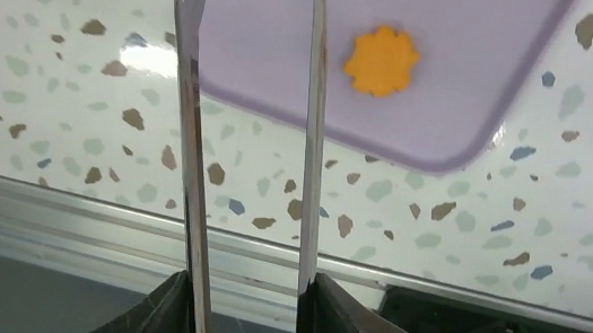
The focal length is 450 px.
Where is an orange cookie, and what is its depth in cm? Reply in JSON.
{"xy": [383, 60], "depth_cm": 27.8}
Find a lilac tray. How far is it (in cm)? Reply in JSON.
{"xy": [480, 25], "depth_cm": 26.9}
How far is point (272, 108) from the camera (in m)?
0.320
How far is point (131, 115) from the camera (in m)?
0.348
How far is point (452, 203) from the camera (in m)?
0.333
